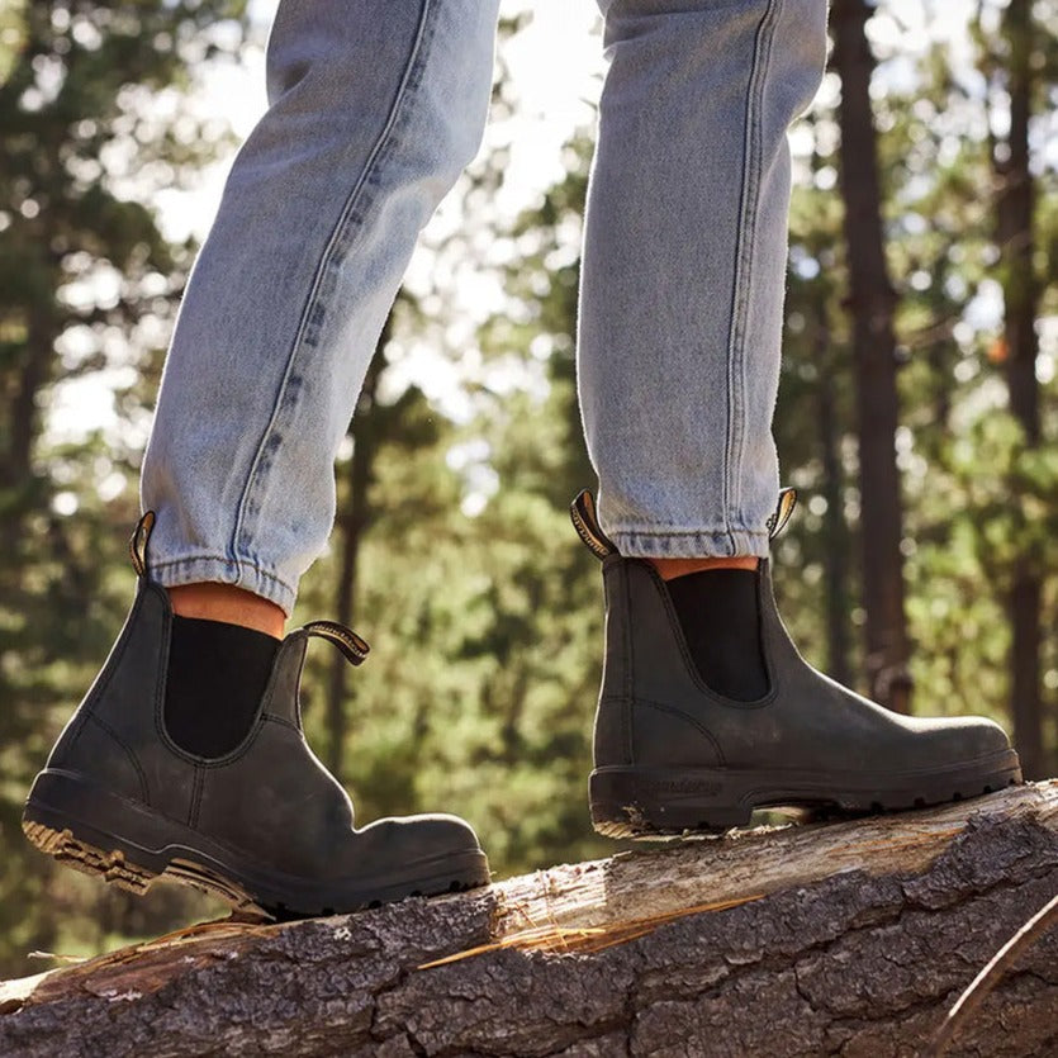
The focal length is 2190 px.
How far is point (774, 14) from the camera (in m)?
1.46
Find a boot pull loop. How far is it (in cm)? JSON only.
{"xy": [591, 525], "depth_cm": 149.9}
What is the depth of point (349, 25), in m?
1.38
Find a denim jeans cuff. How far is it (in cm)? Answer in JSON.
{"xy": [689, 542], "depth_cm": 145.7}
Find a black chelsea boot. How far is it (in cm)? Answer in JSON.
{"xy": [224, 797], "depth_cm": 138.7}
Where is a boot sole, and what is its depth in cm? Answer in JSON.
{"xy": [204, 862], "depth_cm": 138.5}
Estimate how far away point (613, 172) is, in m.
1.48
